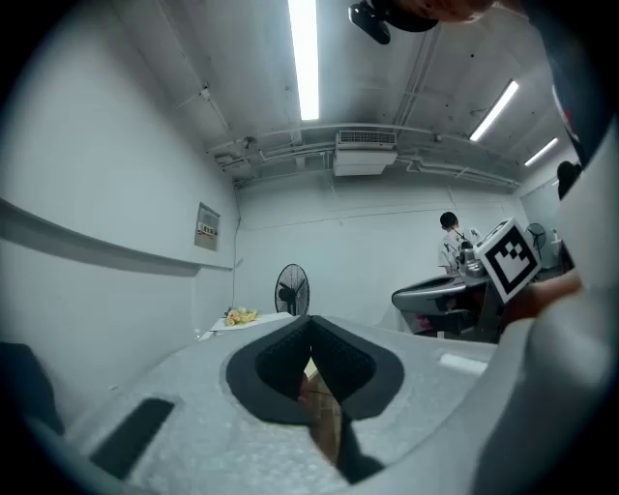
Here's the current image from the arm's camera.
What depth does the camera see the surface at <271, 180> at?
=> Around 261.5 cm.
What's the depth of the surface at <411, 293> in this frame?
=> It's roughly 16.0 cm from the lens.
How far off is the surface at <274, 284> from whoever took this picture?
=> 220.3 cm from the camera.
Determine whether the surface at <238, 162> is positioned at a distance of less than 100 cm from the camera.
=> Nope
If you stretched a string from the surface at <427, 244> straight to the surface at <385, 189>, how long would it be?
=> My estimate is 126.8 cm.
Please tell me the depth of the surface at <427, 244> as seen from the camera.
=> Approximately 220.4 cm.
